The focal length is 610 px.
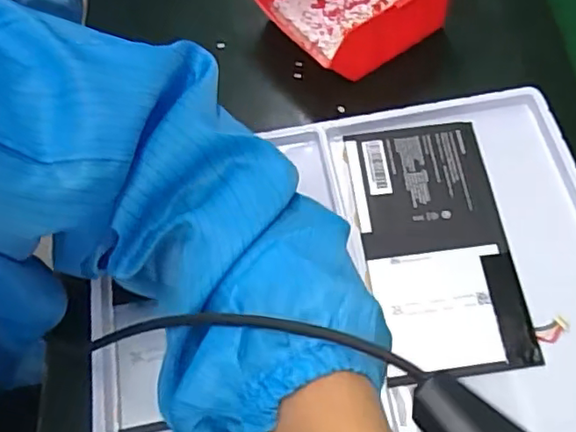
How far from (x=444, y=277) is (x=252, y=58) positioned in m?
0.261

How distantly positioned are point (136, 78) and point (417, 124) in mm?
218

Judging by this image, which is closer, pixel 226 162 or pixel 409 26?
pixel 226 162

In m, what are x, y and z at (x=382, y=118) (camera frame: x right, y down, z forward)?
(0.067, -0.070, 0.430)

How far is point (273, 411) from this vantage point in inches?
9.43

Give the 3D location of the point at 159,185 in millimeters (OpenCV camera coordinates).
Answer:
(-60, -14, 288)

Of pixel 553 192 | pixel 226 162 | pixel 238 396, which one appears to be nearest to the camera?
pixel 238 396

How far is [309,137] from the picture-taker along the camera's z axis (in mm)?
425

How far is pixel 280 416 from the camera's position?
0.240m

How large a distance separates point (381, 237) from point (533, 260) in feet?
0.312

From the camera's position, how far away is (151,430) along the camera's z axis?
0.347 metres

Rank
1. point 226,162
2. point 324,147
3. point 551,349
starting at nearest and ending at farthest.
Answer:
1. point 226,162
2. point 551,349
3. point 324,147

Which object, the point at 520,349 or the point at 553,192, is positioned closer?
the point at 520,349

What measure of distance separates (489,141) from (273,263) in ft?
0.721

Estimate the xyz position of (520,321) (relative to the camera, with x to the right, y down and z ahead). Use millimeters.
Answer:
(139, 63, 357)

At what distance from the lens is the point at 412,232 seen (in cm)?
38.8

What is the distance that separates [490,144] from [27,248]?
0.294m

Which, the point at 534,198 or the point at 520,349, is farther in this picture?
the point at 534,198

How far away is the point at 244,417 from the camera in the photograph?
0.247 m

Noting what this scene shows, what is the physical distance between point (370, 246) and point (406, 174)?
5.9cm

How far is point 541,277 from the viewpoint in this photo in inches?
14.42

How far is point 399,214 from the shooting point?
1.298 ft

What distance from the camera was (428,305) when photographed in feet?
1.193
